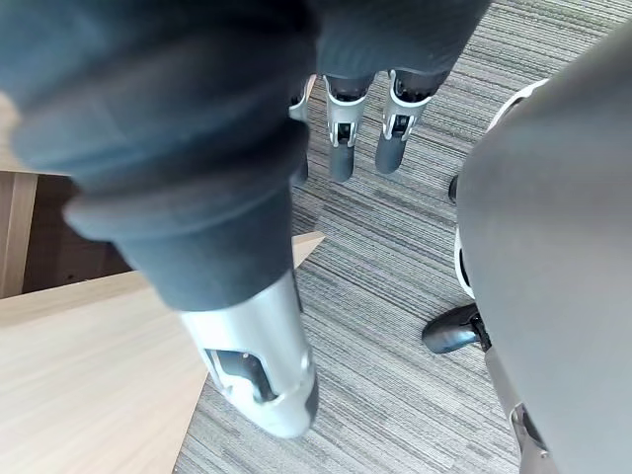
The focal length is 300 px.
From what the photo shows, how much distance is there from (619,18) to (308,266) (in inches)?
27.13

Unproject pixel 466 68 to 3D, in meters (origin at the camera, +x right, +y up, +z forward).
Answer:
(0.289, 0.323, 0.540)

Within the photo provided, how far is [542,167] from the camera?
85mm

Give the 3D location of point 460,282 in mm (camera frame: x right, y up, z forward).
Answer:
(301, -68, 585)

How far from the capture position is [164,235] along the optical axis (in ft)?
0.156

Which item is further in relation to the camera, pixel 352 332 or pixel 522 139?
pixel 352 332

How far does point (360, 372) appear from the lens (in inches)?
26.88

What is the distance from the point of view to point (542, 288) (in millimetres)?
86

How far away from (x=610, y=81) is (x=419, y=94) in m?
0.069

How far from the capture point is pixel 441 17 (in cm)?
6.7

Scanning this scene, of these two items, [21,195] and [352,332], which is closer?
[21,195]

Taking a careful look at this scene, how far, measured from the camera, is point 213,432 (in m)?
0.861

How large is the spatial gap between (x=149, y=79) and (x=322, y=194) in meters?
0.634

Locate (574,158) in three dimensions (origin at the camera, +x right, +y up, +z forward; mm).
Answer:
(68, 23, 76)

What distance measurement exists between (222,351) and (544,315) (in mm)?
90

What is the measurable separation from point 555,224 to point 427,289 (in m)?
0.566

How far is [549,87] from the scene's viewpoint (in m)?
0.091

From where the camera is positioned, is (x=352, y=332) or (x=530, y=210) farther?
(x=352, y=332)

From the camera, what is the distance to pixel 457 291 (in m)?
0.591

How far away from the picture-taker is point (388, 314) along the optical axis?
0.644 metres

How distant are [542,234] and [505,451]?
738mm

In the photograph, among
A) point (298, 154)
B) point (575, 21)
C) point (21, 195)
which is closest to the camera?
point (298, 154)

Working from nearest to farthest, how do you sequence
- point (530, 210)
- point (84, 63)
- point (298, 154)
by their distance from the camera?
point (84, 63) < point (298, 154) < point (530, 210)
